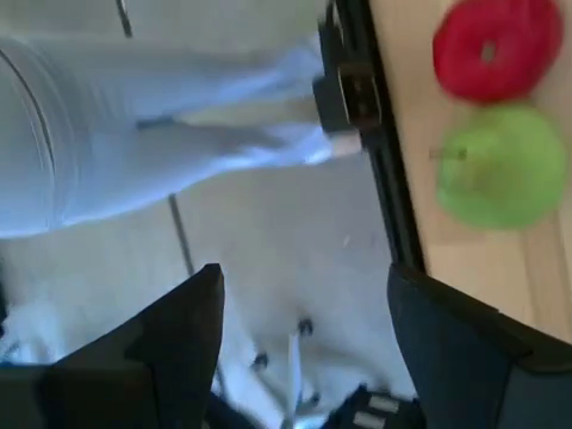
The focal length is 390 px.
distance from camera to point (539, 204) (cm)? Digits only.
21.3
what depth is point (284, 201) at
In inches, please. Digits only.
56.5
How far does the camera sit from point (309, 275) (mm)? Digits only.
1441
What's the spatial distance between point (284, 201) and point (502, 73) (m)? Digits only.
1.231
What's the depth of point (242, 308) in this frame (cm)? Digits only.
179.0
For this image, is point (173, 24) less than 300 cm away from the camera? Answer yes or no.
Yes
